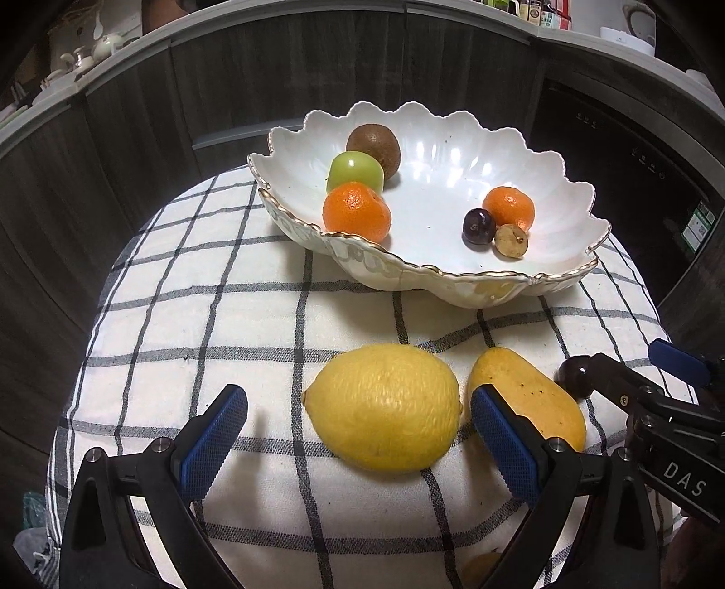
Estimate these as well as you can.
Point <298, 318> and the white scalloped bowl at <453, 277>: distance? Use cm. ~10 cm
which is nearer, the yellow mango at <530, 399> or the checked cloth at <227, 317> The yellow mango.
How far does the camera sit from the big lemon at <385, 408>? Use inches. About 3 in.
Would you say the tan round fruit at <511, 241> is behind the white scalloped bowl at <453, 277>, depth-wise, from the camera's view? yep
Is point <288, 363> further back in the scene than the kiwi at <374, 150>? nope
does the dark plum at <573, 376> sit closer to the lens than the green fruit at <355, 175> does yep
